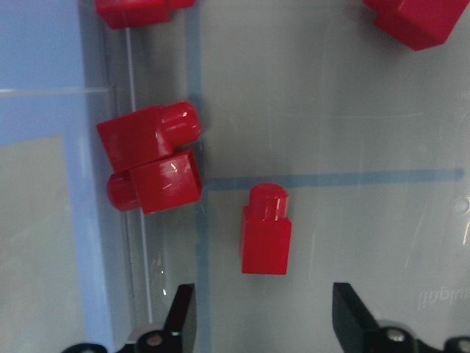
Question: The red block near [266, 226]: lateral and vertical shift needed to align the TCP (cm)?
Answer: right 0.6 / up 1.9

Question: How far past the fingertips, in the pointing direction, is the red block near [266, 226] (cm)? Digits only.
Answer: 6.3

